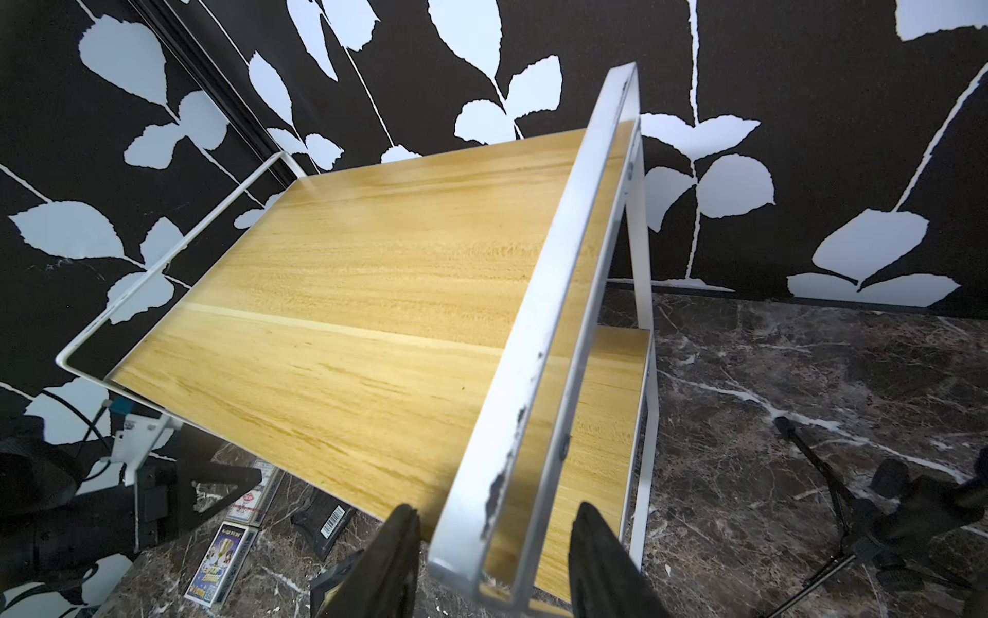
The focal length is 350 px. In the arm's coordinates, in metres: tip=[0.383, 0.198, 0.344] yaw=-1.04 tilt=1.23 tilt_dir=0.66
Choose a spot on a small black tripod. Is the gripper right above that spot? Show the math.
Small black tripod: pixel (834, 493)
Where the gripper would land: (491, 515)
Error right in the picture ≈ 0.208 m
Error up in the picture ≈ 0.072 m
Picture right, in the arm's axes = (cos(yaw), sin(yaw)) = (cos(-1.04), sin(-1.04)) = (0.506, -0.862)
Picture up, in the arm's axes = (-sin(yaw), cos(yaw)) = (0.862, 0.506)
Move = error right · picture right + error up · picture up = 0.208 · (0.506, -0.862) + 0.072 · (0.862, 0.506) = (0.167, -0.143) m
New position = tip + move = (0.383, 0.198) + (0.167, -0.143) = (0.550, 0.055) m
Length of the move = √(0.167² + (-0.143)²) = 0.220 m
Lined up (within 0.02 m)? 0.220 ≥ 0.02, so no
